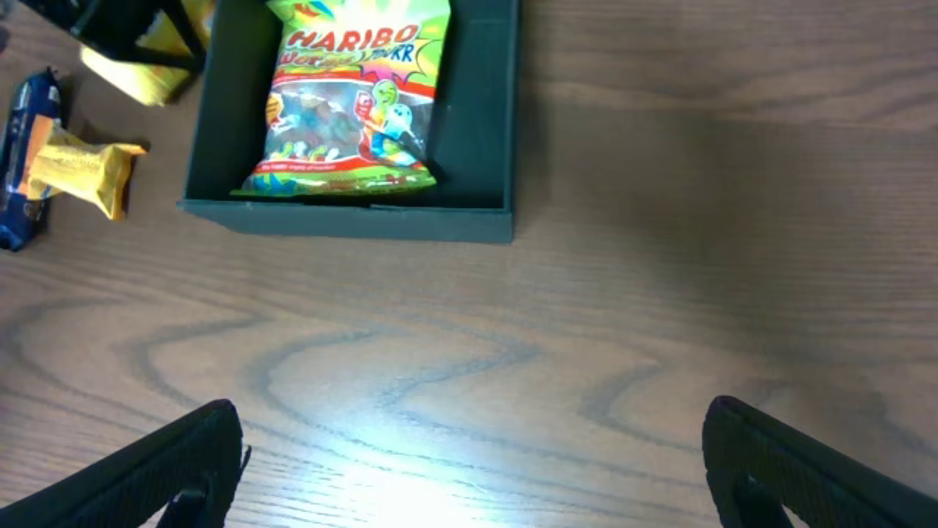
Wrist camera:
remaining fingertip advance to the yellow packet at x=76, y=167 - 10.6in.
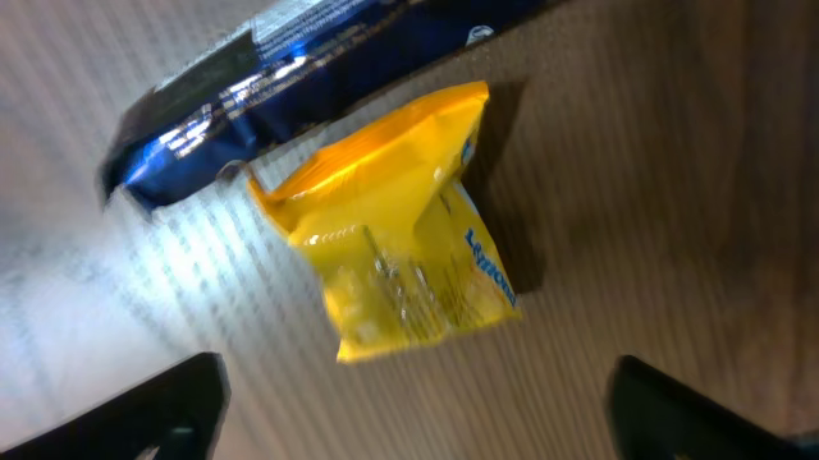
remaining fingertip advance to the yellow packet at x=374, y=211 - 0.5in.
